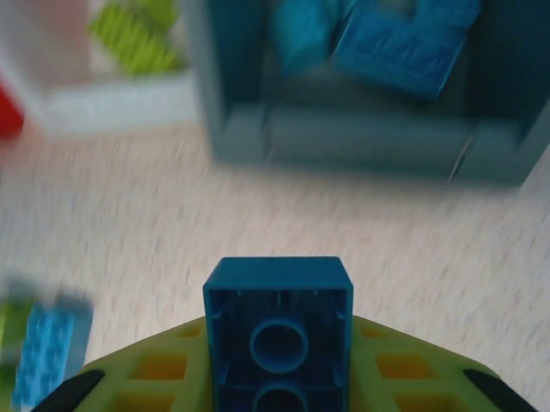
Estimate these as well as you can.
> the grey bin at (361, 142) further than 70 mm from cam
yes
> the depth at the blue brick at (278, 330)?
76 mm
> how far is the grey bin at (361, 142) from the blue brick at (278, 330) in real life
109 mm
> Point (452, 245) or point (70, 155), farther from camera?
point (70, 155)
> Does the gap between the lens and point (180, 169) exceed 100 mm?
yes
